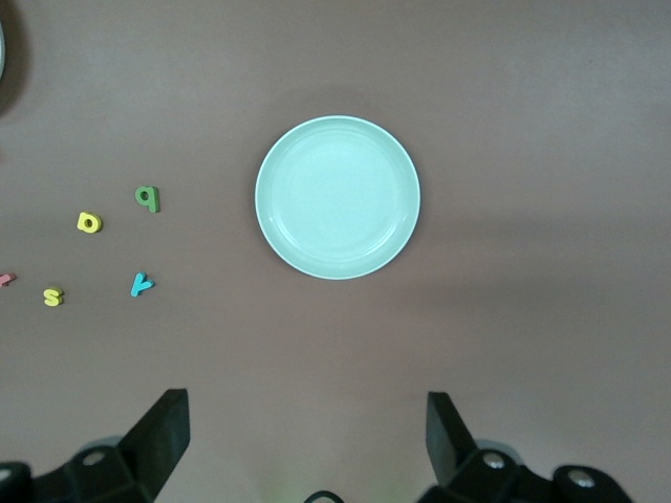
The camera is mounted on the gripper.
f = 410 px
The image puts the spot at [496, 298] at a depth of 55 cm.
The camera is separated from the spot at [222, 280] by 54 cm.
From the camera's viewpoint, the closer of the spot at [627, 290] and the spot at [647, 24] is the spot at [647, 24].
